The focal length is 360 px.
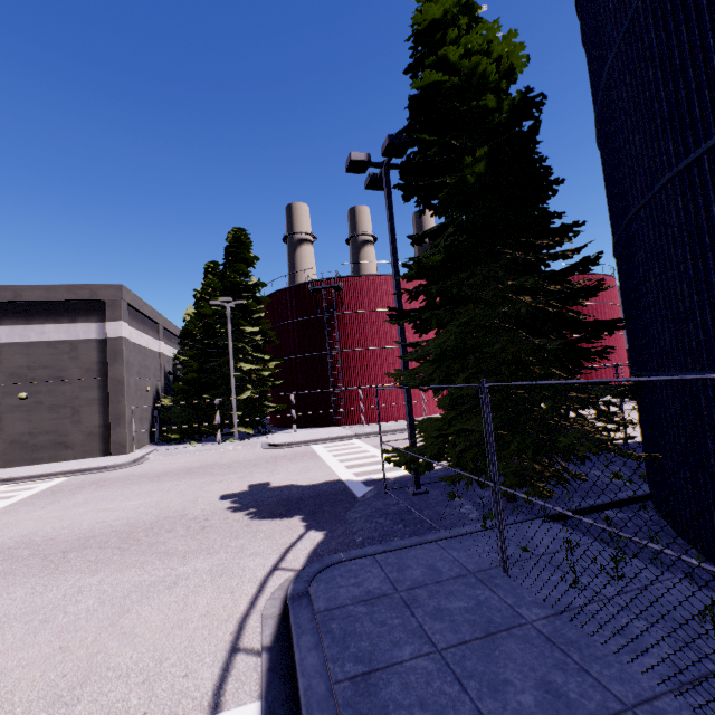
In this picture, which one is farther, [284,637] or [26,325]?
[26,325]

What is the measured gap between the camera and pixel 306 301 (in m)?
30.2

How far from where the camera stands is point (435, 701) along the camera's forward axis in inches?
137

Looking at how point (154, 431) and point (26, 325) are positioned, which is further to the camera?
point (154, 431)

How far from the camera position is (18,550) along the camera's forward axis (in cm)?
896

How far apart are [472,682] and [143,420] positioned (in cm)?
2838

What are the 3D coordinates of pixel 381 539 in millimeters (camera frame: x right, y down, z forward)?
(509, 3844, 7570)

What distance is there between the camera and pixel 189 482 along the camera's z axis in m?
14.7

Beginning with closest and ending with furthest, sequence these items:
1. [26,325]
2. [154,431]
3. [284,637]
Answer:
1. [284,637]
2. [26,325]
3. [154,431]

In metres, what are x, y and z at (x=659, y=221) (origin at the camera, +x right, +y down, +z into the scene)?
(5.06, -2.27, 5.98)

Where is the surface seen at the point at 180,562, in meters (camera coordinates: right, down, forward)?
(-3.71, 4.30, 7.50)

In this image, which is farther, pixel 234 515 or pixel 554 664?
pixel 234 515

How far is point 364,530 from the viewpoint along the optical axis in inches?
320

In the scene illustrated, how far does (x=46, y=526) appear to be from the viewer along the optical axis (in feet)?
34.7

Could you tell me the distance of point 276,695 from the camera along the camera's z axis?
3926 millimetres

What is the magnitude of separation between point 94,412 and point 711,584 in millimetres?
27642

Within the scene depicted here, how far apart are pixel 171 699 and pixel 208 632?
111 cm

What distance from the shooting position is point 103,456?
22.3 m

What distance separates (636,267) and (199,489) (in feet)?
47.8

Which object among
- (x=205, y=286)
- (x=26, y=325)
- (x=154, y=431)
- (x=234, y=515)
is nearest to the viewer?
(x=234, y=515)

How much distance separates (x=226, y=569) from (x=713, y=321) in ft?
30.0

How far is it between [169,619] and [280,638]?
2.07 m

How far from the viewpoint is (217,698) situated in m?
4.04
